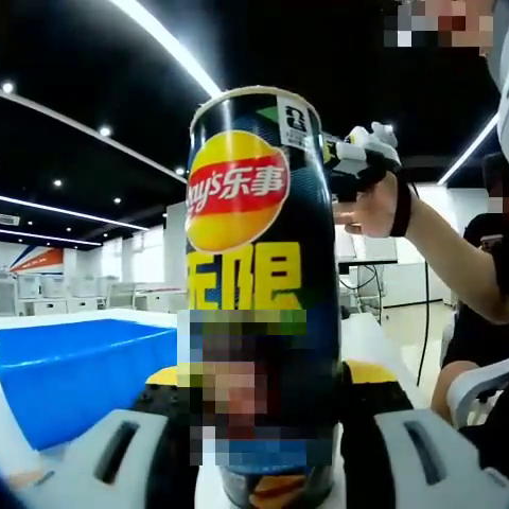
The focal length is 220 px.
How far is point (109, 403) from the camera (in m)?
0.130
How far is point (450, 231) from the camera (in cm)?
25.8
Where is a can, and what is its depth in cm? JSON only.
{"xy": [260, 227], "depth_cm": 6.6}
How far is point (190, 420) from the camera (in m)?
0.060
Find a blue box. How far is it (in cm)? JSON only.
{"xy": [105, 373], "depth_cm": 13.6}
